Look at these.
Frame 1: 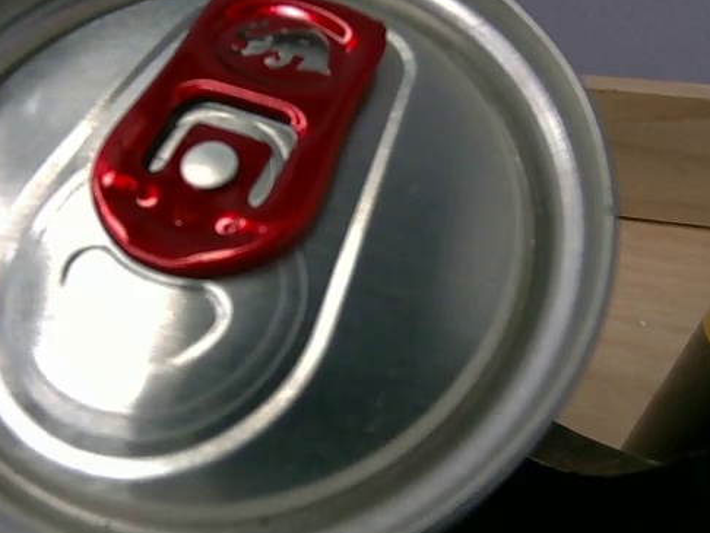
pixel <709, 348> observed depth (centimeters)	10
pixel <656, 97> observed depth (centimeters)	20
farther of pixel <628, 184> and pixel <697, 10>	pixel <697, 10>
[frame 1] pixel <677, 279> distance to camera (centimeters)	21
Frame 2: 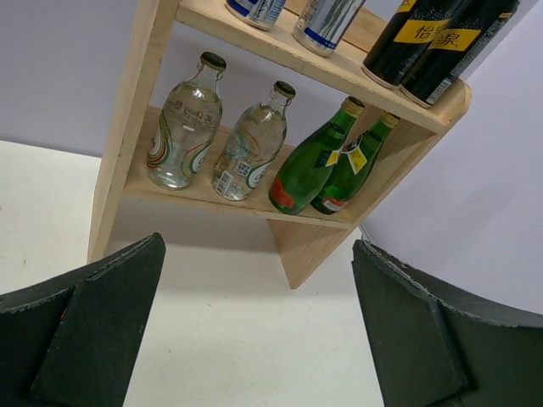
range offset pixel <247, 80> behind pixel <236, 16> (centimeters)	36
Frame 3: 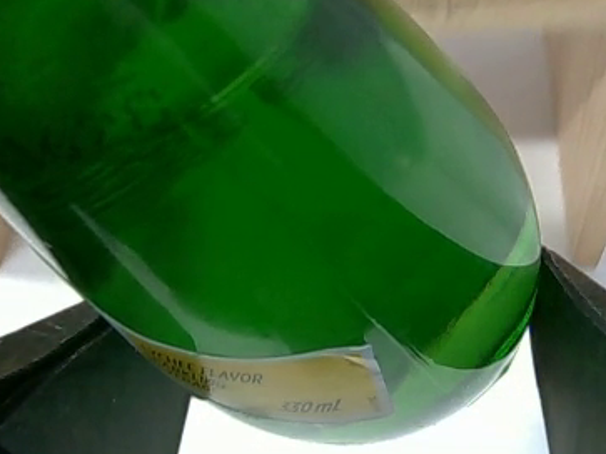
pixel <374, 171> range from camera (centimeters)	8
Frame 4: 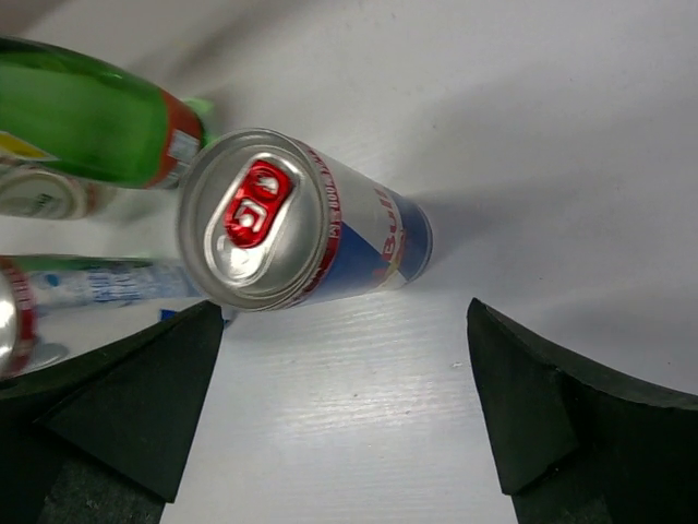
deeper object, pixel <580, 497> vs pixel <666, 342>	pixel <666, 342>
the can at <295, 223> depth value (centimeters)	12
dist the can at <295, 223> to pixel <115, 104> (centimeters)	17
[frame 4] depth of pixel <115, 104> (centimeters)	22
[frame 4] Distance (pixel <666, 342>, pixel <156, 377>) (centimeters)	21
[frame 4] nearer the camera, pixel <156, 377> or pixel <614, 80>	pixel <156, 377>
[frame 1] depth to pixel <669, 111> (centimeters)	21
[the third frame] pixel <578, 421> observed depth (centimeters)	10
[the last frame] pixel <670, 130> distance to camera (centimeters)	19
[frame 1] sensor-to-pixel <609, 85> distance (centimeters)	21
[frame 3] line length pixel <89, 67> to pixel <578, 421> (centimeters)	9
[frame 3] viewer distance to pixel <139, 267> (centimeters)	8
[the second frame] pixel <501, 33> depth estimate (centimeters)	77
